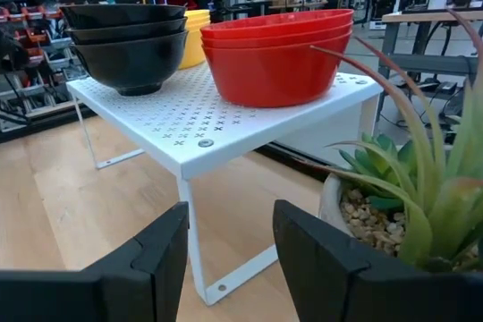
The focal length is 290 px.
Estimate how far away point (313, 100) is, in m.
0.228
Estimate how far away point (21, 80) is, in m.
2.111
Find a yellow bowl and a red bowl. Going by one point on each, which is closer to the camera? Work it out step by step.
Yellow bowl: at (194, 56), depth ≈ 38.6 cm
Red bowl: at (280, 76), depth ≈ 20.6 cm
Depths: 20.6 < 38.6
Closer to the camera: red bowl
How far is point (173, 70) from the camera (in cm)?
29.1
